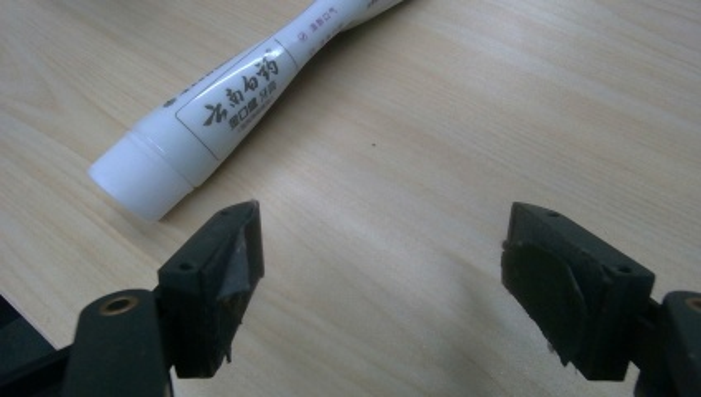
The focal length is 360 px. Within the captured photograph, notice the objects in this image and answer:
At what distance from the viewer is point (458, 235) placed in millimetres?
128

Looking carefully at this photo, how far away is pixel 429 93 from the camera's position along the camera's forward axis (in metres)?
0.155

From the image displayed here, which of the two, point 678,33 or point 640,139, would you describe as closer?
point 640,139

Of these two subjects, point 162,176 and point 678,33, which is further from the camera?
point 678,33

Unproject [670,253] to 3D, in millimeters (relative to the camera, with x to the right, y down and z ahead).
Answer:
(109, 19, 122)

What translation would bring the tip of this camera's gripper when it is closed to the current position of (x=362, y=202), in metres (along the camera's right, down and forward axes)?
(-0.004, -0.005, 0.023)

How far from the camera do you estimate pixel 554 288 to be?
74mm

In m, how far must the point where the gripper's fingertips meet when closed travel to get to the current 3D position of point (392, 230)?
0.020

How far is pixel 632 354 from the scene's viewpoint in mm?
63

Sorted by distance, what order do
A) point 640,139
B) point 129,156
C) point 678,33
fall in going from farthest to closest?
point 678,33, point 640,139, point 129,156

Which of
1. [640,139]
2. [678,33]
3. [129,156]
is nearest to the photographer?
[129,156]

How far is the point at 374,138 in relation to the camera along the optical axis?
0.483 ft

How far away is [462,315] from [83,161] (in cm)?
16.1

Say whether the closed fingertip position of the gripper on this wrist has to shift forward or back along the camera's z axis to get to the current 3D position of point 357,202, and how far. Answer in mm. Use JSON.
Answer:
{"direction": "forward", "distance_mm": 23}

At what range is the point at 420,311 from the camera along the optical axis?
0.118m

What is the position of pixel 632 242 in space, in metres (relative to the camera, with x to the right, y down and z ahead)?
(0.098, 0.015, 0.124)

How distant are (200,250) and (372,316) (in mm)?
68

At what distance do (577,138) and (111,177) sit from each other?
170mm

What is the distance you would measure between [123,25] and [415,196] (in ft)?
0.572

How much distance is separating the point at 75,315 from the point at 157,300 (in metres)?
0.088

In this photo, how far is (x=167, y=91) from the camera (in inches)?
6.44

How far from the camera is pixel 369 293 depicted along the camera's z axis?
4.79 inches

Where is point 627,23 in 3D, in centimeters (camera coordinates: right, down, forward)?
(13.0, -8.2, 16.7)

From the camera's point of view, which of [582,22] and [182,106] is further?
[582,22]

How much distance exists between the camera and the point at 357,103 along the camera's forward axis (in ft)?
0.509

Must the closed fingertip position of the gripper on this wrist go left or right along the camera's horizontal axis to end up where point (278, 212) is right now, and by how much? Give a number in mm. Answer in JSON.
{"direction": "left", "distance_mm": 36}
